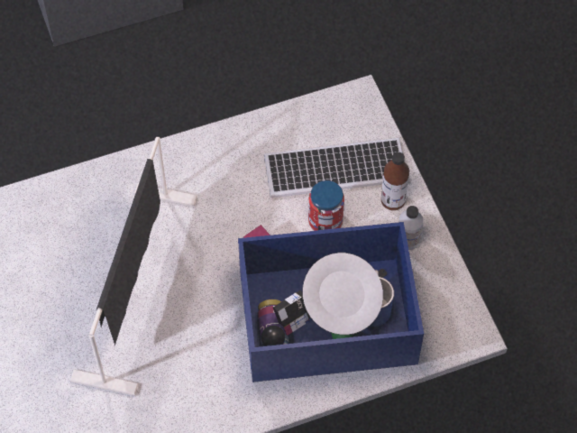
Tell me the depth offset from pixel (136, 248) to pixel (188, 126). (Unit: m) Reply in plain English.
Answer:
Pixel (188, 126) is farther by 1.30 metres.
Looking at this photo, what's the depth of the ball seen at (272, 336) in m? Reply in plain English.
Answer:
Approximately 3.28 metres.
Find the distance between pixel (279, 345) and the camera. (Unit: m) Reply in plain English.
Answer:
It's 3.21 metres away.
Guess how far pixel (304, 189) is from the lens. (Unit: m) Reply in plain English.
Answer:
Estimated at 3.61 metres.
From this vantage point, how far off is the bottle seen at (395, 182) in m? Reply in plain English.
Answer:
3.48 metres from the camera.
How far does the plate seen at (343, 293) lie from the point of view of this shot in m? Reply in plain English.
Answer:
Around 3.34 metres.
